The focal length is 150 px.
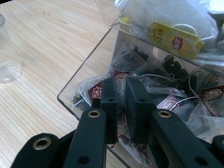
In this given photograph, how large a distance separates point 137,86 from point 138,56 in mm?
77

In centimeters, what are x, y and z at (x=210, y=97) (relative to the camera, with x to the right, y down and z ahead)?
(8.4, 1.1, 13.3)

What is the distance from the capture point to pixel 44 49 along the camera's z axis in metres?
0.31

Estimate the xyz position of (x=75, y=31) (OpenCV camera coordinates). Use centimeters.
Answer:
(-8.7, -12.5, 35.8)

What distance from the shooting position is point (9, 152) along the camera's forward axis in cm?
18.1

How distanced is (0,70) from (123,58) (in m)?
0.19

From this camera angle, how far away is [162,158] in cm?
6.7

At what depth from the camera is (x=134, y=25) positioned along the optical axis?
0.372 ft

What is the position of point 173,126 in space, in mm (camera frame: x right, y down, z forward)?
(26, 18, 65)

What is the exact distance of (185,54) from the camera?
0.333 feet

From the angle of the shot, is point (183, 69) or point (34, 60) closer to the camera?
point (183, 69)

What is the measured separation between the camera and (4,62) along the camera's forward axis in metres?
0.22

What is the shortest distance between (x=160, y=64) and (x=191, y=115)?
0.06 meters

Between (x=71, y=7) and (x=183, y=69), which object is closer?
(x=183, y=69)

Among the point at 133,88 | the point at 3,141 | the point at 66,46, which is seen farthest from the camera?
the point at 66,46

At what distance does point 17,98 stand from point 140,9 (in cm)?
22.5

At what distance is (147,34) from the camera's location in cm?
10.9

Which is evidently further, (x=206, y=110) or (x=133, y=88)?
(x=206, y=110)

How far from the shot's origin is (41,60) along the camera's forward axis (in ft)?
0.94

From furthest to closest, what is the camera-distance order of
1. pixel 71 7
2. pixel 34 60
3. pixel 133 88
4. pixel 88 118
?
pixel 71 7 → pixel 34 60 → pixel 133 88 → pixel 88 118

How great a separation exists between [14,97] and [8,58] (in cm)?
6.1

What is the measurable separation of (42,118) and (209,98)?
0.662ft

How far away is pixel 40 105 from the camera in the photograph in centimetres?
22.6
